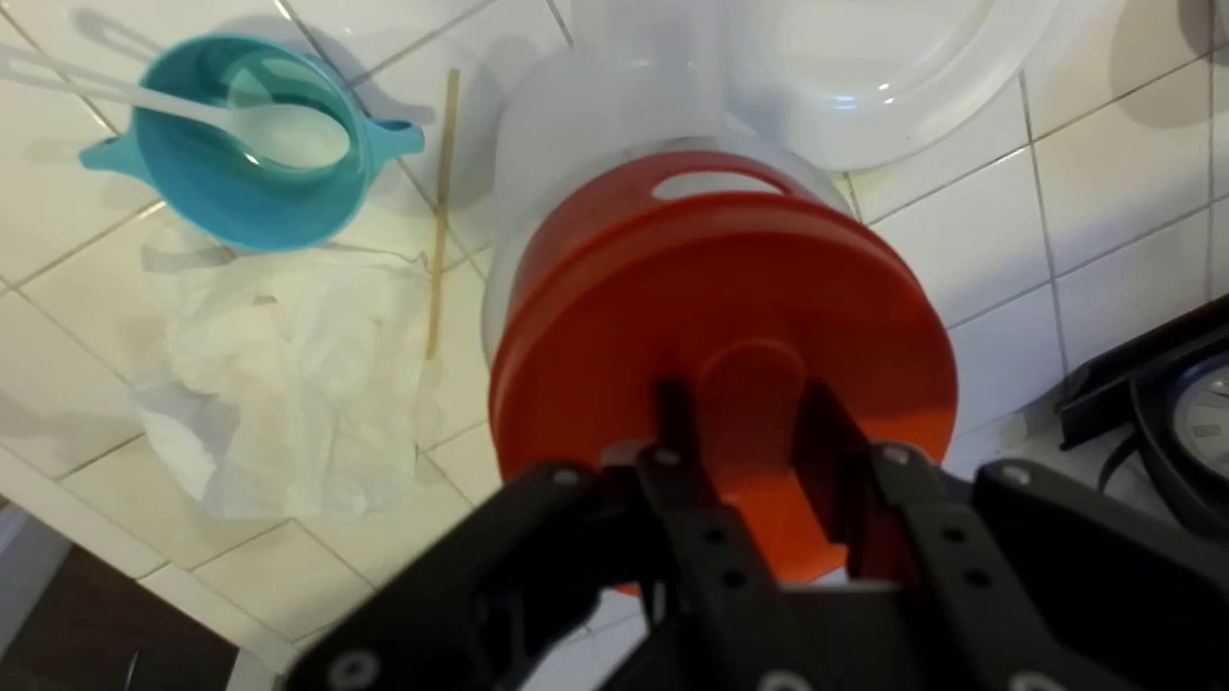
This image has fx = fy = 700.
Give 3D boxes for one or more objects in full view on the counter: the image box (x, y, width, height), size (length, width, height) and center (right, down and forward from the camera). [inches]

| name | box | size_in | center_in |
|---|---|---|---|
| teal bowl | [80, 34, 343, 217] | [4.1, 3.9, 2.5] | [-6.4, -4.1, 13.4] |

